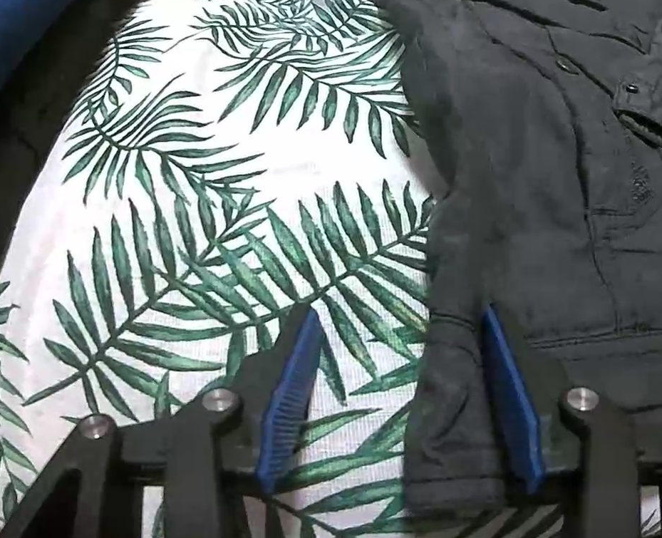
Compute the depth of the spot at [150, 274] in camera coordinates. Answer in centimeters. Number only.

13.9

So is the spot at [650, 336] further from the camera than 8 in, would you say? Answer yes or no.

No

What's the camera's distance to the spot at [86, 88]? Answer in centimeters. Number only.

20.1

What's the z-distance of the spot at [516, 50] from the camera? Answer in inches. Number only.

8.4

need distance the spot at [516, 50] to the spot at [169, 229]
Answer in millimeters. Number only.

208

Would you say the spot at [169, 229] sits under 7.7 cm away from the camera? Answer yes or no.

No

